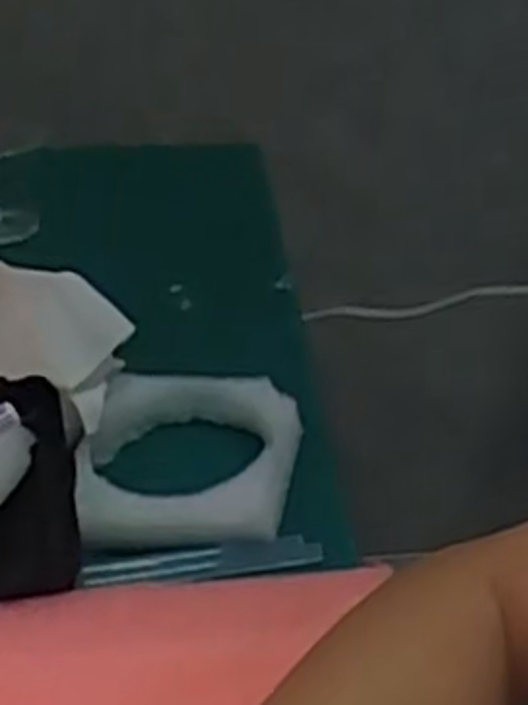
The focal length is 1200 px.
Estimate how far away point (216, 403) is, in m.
0.510
